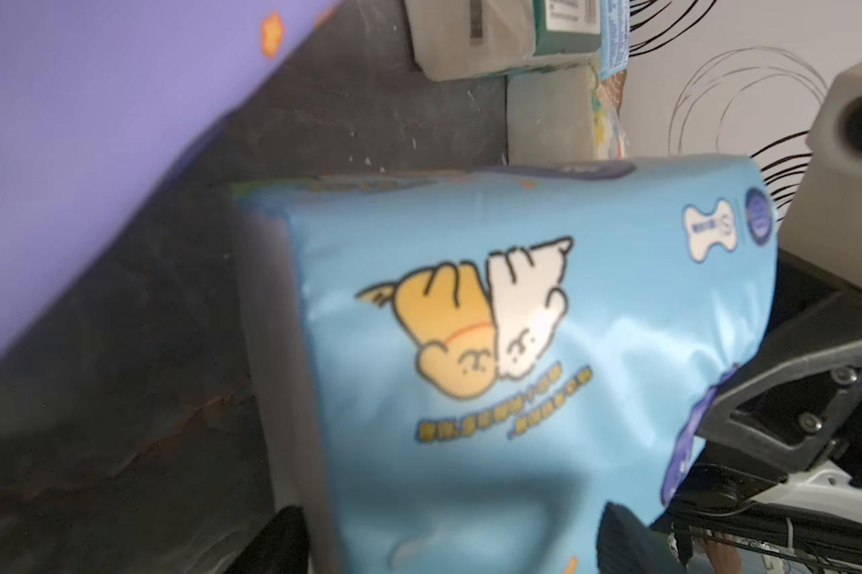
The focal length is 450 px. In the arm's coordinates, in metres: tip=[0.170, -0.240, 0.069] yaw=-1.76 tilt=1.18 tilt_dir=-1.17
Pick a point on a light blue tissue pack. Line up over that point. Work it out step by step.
Light blue tissue pack: pixel (499, 326)
Where the gripper would land: (457, 521)
Error right in the picture ≈ -0.014 m (measured in the arm's xy plane; from this camera angle, the point appears right of the landing spot)
Error up in the picture ≈ 0.039 m
Picture right, in the arm's axes = (cos(yaw), sin(yaw)) = (cos(-1.76), sin(-1.76)) = (-0.188, -0.982)
Picture up, in the arm's axes = (-sin(yaw), cos(yaw)) = (0.982, -0.188)
Move = error right × picture right + error up × picture up = -0.014 × (-0.188, -0.982) + 0.039 × (0.982, -0.188) = (0.041, 0.006) m
Target = tip + move = (0.170, -0.240) + (0.041, 0.006) = (0.211, -0.234) m
Length of the move = √(0.041² + 0.006²) = 0.041 m
Lined up already (within 0.02 m)? 0.041 ≥ 0.02, so no
